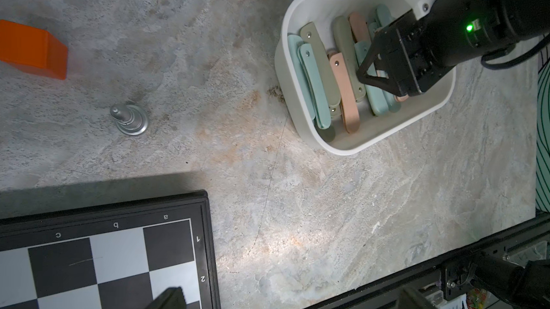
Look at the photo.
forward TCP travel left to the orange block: 133 mm
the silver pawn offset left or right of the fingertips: left by 141 mm
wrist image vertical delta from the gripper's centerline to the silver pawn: up by 39 mm
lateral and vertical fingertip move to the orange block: left by 203 mm and up by 93 mm
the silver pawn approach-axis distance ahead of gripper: 132 mm
